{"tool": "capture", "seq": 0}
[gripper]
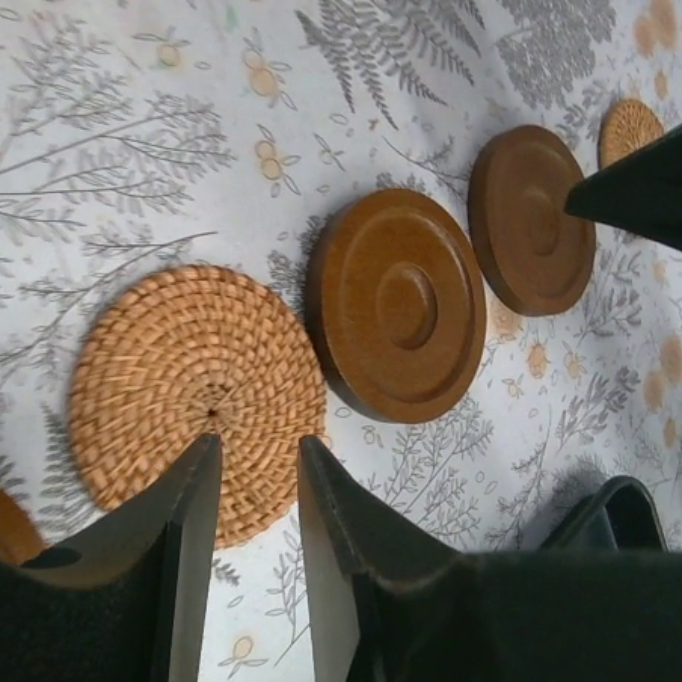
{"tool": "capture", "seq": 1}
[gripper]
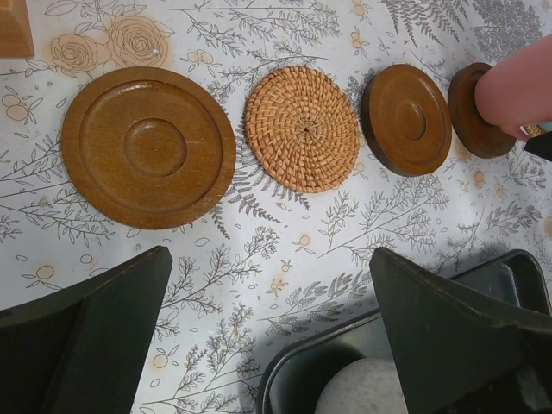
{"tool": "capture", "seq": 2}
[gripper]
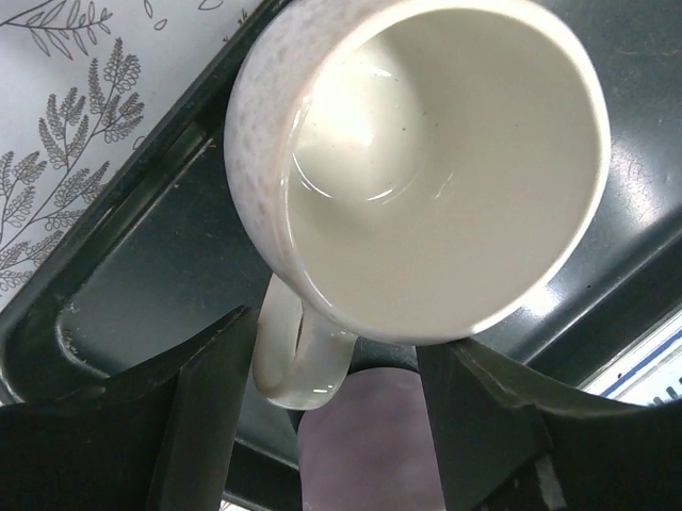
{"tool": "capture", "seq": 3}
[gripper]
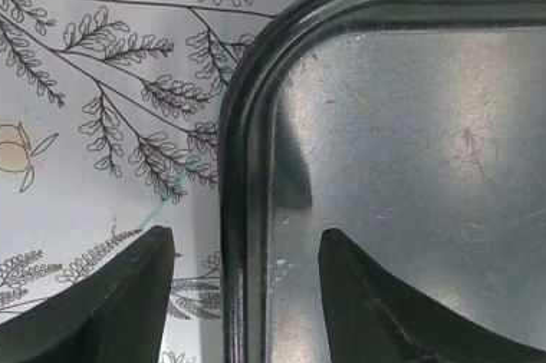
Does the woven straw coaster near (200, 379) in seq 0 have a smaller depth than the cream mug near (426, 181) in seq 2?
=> nope
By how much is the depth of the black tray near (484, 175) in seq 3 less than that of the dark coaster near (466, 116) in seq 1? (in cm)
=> 19.1 centimeters
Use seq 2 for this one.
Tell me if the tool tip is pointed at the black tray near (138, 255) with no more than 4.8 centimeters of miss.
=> nope
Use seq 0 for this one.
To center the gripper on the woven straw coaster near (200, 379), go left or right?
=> left
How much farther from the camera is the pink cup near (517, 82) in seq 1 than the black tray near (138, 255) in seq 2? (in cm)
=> 14.8 centimeters
